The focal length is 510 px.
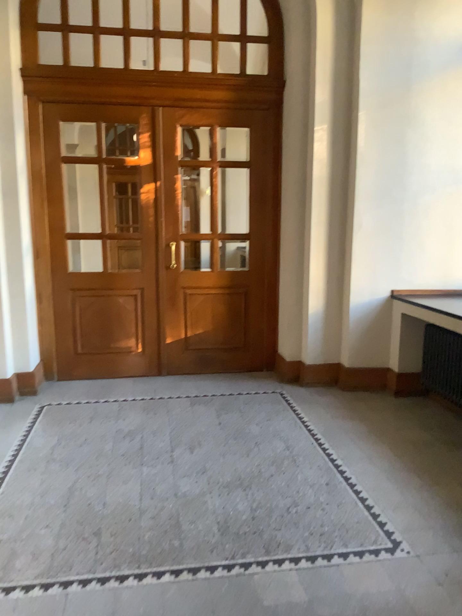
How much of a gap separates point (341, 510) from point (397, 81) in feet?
11.5

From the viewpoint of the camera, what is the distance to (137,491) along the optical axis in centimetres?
299

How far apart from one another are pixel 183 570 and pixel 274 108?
409cm

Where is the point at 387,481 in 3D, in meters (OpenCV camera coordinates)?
(0.96, 1.10, 3.12)

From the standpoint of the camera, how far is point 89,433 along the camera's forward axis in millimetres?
3787

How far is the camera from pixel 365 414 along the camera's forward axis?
4227 millimetres

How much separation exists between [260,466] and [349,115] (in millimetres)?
3108

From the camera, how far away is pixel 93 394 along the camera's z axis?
4.64 meters

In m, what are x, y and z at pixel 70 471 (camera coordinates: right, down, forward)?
(-1.00, 1.07, 3.21)

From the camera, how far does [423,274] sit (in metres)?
4.64

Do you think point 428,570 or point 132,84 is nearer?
point 428,570

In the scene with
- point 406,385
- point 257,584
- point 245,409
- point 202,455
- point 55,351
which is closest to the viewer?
point 257,584

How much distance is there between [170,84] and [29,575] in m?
4.08

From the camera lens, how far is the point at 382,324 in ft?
15.5

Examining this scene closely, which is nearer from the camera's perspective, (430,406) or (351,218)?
(430,406)

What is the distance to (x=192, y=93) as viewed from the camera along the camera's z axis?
480 cm

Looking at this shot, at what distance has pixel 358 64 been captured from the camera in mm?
4402

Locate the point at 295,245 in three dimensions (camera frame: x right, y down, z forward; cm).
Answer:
(62, -53, 485)

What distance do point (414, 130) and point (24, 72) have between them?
343 cm

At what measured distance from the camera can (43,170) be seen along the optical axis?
4727 mm

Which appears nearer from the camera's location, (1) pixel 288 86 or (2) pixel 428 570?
(2) pixel 428 570

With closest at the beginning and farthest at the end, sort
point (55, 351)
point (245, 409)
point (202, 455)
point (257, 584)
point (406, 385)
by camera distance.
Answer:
point (257, 584) → point (202, 455) → point (245, 409) → point (406, 385) → point (55, 351)

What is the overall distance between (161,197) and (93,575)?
11.4 feet
